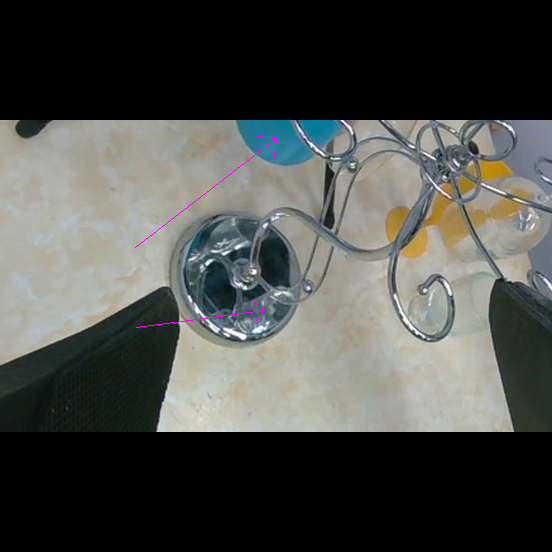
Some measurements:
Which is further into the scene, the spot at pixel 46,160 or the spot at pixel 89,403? the spot at pixel 46,160
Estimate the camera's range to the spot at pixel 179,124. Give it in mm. approx. 618 mm
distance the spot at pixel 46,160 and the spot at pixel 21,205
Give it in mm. approx. 51 mm
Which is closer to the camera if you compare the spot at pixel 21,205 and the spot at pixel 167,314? the spot at pixel 167,314
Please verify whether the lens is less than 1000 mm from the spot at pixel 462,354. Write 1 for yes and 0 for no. 1
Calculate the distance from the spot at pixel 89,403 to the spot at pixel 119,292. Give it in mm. approx. 461 mm
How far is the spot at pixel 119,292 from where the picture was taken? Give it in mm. approx. 546 mm
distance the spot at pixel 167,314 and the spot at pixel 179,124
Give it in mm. approx. 516 mm
